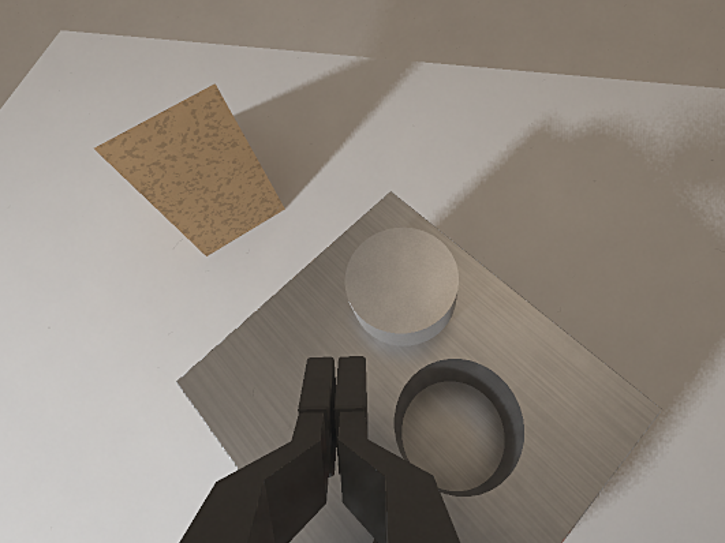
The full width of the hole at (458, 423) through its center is 5 cm.
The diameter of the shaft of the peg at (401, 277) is 4 cm.
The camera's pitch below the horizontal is 66 deg.
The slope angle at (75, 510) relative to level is 0 deg.
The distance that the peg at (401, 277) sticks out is 2 cm.
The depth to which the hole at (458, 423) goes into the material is 5 cm.
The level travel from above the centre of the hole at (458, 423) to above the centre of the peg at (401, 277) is 5 cm.
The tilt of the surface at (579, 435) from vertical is 90 deg.
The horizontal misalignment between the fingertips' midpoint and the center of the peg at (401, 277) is 5 cm.
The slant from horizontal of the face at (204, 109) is 90 deg.
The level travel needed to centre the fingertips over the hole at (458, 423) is 3 cm.
